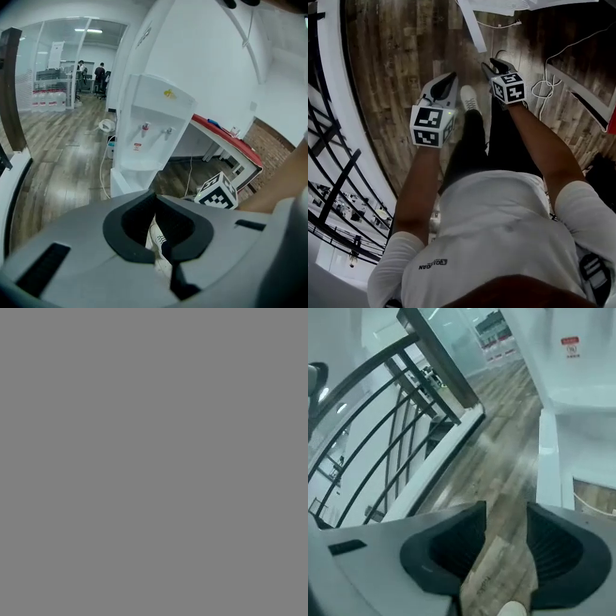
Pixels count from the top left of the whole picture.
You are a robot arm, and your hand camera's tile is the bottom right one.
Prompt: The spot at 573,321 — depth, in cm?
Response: 10.9cm, roughly.

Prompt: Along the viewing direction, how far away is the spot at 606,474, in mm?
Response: I'd estimate 369mm.

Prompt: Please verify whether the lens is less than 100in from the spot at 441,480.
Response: yes

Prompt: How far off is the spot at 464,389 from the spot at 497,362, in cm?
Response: Roughly 187.8cm in a straight line.

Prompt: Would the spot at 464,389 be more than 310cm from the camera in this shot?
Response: no

